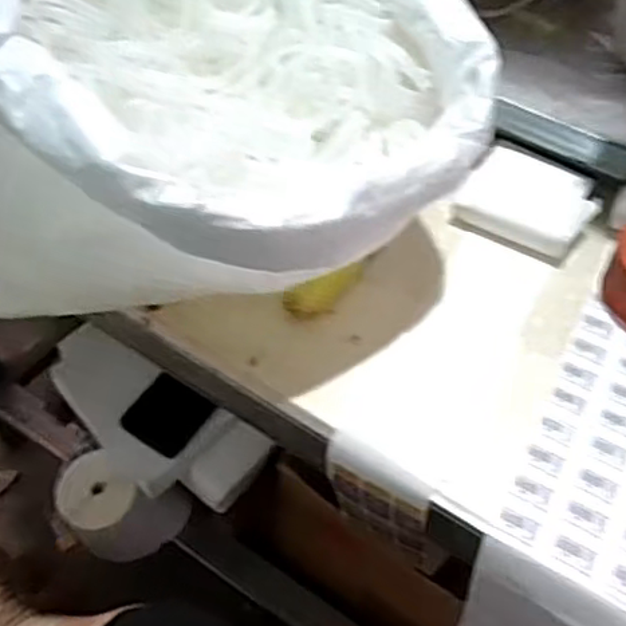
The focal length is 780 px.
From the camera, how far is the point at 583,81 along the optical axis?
718mm

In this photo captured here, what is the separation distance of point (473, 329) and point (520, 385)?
0.191 ft

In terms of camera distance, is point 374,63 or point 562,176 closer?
point 374,63

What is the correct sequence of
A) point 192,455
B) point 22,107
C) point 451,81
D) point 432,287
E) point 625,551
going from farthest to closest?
point 192,455, point 432,287, point 451,81, point 625,551, point 22,107

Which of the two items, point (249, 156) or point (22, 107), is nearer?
point (22, 107)

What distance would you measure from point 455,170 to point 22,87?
278 mm

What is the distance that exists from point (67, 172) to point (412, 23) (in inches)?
10.98

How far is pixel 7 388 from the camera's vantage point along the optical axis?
109.0cm

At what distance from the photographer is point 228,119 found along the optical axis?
1.906 ft

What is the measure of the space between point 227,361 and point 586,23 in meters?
0.54

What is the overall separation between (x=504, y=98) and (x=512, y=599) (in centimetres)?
42.7

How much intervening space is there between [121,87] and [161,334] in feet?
0.62

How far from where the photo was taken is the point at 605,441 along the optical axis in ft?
1.79

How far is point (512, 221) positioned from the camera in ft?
2.20

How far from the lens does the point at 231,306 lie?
59.8cm

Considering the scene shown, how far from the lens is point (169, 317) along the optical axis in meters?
0.60

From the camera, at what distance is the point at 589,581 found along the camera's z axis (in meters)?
0.49

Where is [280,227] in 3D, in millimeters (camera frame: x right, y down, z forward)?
(-19, -51, 460)

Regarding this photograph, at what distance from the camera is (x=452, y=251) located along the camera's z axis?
2.163 ft

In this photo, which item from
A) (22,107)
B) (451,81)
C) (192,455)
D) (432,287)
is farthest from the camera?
(192,455)

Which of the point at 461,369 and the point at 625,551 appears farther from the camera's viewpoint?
the point at 461,369

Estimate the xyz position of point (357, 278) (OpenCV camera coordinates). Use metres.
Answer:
(0.035, -0.028, 0.631)

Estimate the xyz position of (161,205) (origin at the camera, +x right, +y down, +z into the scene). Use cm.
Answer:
(-8.7, -6.2, 44.2)
